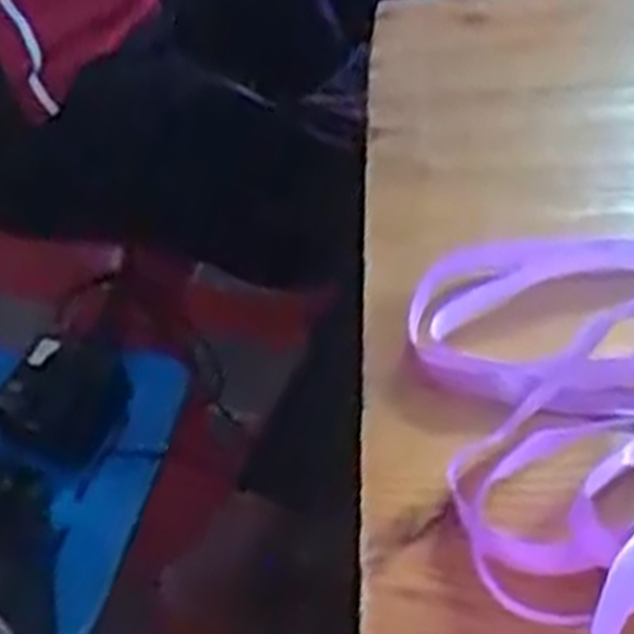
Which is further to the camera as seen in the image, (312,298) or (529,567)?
(312,298)

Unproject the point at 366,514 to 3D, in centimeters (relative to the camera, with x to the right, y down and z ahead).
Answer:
(1.3, 5.2, 32.6)

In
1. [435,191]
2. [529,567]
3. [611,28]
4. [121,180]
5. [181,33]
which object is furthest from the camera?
[181,33]

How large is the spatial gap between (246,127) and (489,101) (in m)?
0.59

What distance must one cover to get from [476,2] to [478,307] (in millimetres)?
278

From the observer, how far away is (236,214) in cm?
113.4

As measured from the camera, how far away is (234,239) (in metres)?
1.15

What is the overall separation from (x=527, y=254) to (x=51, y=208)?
0.77 metres

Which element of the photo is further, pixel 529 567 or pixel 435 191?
pixel 435 191

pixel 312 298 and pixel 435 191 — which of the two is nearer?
pixel 435 191

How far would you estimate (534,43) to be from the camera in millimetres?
578

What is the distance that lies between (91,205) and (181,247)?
0.363 feet

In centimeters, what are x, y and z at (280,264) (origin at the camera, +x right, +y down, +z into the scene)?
(-3.2, -4.7, 113.7)

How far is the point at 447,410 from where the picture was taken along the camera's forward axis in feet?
1.19

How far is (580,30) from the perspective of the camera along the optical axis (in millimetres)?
581

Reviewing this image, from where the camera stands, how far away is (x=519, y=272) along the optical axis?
0.40 meters

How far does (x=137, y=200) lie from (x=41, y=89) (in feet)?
0.44

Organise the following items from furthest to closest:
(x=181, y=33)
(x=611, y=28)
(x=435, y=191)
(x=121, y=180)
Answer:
1. (x=181, y=33)
2. (x=121, y=180)
3. (x=611, y=28)
4. (x=435, y=191)

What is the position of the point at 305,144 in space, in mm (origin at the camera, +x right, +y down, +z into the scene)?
(-9, -149, 1092)

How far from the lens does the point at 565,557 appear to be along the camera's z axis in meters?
0.30

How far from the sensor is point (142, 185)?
114.5 cm

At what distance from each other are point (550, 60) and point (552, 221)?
138mm

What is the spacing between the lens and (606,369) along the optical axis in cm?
35.9
